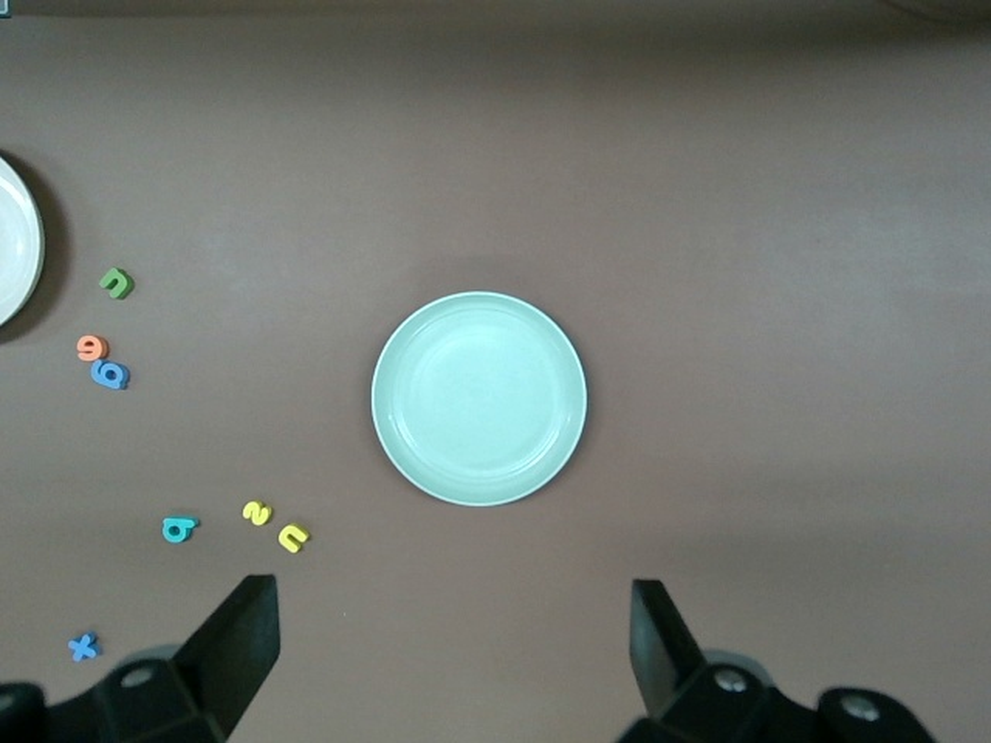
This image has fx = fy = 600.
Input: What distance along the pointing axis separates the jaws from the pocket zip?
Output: No pocket zip visible
